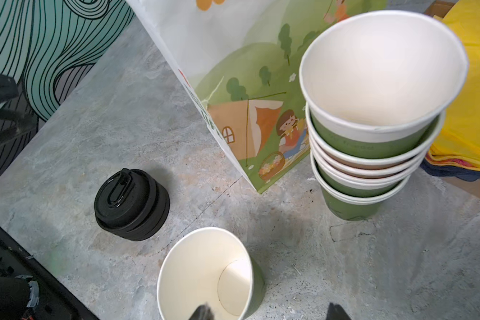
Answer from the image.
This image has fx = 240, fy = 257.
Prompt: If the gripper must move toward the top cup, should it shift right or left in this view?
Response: Right

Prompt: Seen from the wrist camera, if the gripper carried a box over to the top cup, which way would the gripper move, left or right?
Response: Right

